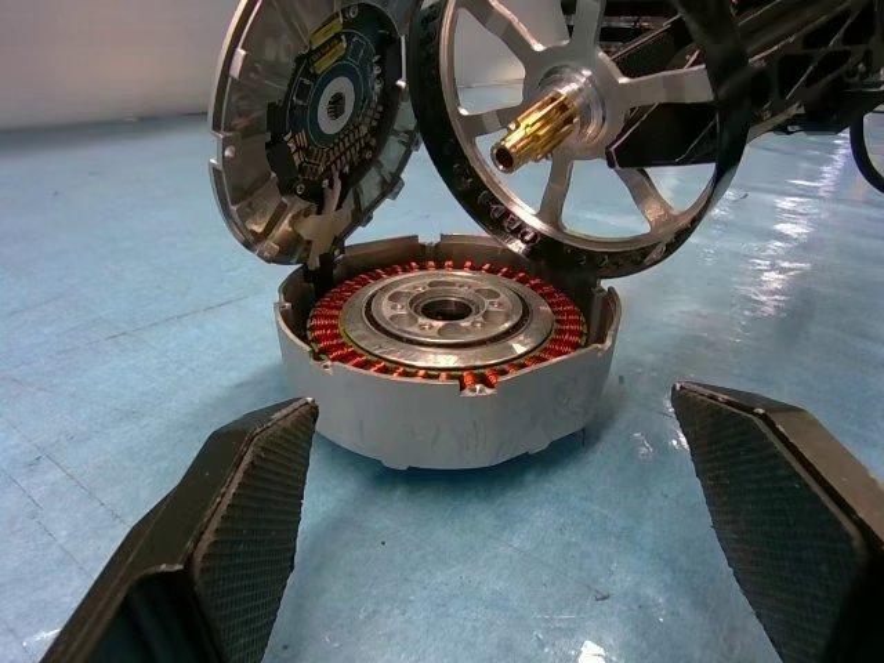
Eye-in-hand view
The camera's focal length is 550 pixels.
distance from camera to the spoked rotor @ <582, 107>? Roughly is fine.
12 cm
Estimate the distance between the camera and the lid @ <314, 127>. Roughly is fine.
14 cm
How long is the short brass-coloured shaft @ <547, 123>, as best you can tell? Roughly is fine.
2 cm
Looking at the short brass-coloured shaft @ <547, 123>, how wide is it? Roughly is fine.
1 cm
